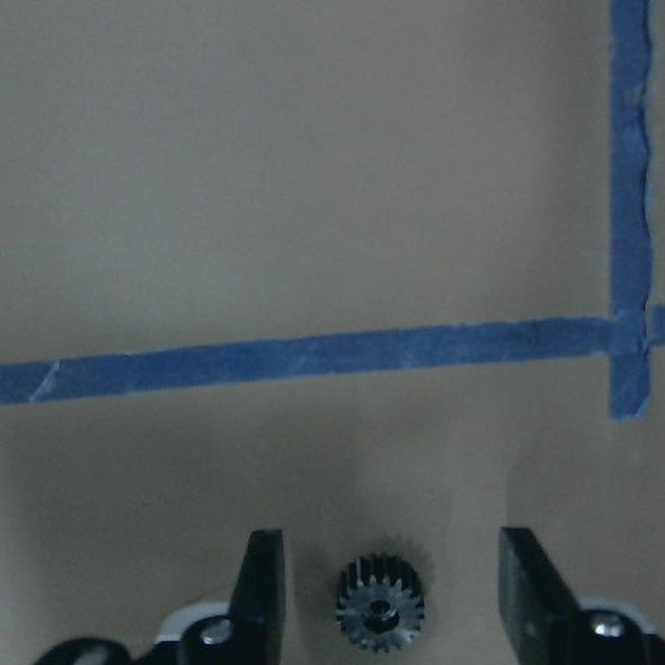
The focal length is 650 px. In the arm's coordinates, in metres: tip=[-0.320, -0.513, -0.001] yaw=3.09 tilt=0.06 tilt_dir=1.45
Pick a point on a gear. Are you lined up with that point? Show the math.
Gear: pixel (381, 603)
Going straight down, the gripper lands at: (388, 552)
Offset right in the image ≈ -0.002 m
Offset up in the image ≈ -0.013 m
Image right, in the arm's axes = (cos(yaw), sin(yaw)) = (cos(3.09), sin(3.09)) = (-0.999, 0.052)
Image up, in the arm's axes = (-sin(yaw), cos(yaw)) = (-0.052, -0.999)
Move = offset right × image right + offset up × image up = -0.002 × (-0.999, 0.052) + (-0.013) × (-0.052, -0.999) = (0.003, 0.013) m
Goal = tip + move = (-0.320, -0.513) + (0.003, 0.013) = (-0.317, -0.500) m
Distance to move = √(0.003² + 0.013²) = 0.013 m
Lined up (within 0.02 m)? 0.013 < 0.02, so yes
